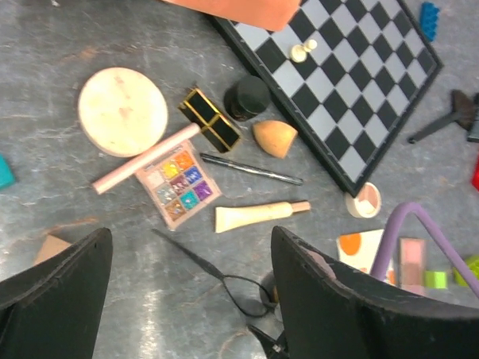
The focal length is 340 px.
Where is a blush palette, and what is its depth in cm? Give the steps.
Location: (180, 187)
Edges: (161, 156), (197, 212)
Span in the image = √((197 − 161)² + (212 − 156)²) = 67 px
Actual span ≈ 7.1 cm
Depth = focal length × actual span ÷ span in the image = 340 × 7.1 ÷ 67 = 36.0 cm
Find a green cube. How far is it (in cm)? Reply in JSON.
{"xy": [477, 262], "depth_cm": 54.8}
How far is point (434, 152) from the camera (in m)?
0.559
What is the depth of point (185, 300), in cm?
36.3
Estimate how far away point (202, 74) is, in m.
0.396
